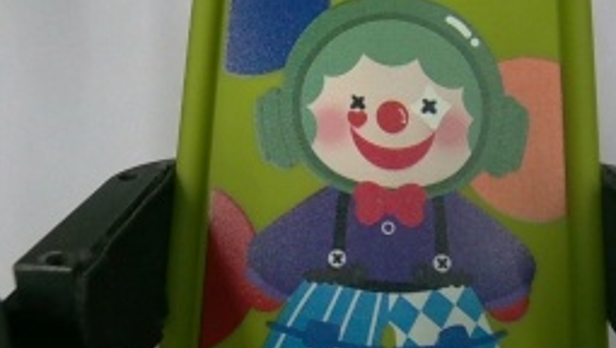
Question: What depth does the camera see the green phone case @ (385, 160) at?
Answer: 8.4 cm or so.

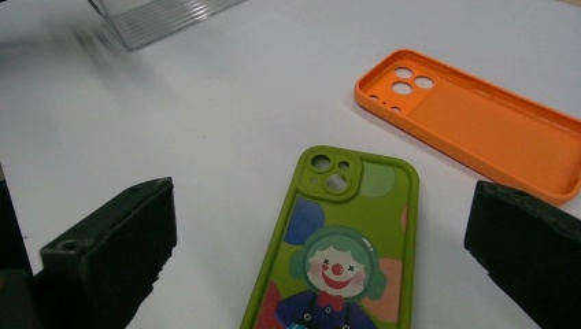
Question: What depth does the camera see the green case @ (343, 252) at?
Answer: 15.5 cm or so.

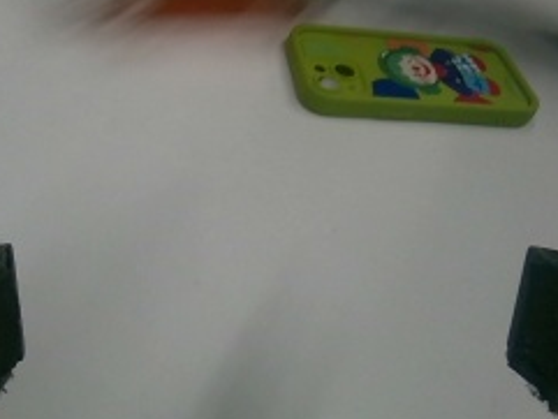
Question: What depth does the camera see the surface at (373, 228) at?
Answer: 25.1 cm or so.

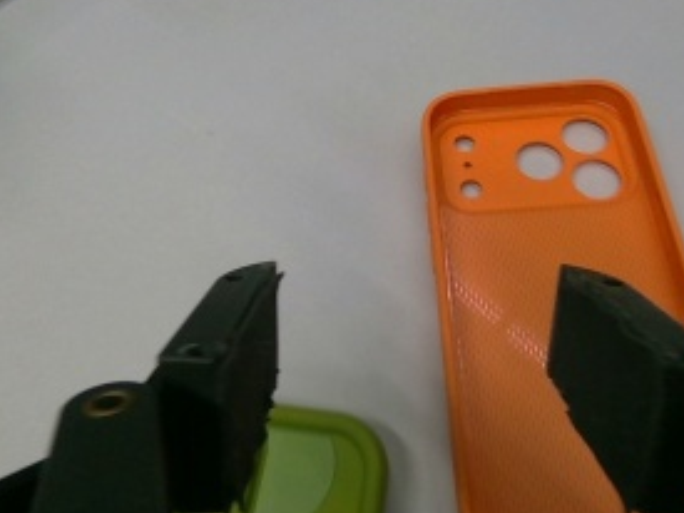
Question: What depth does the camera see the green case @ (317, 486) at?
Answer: 14.1 cm or so.

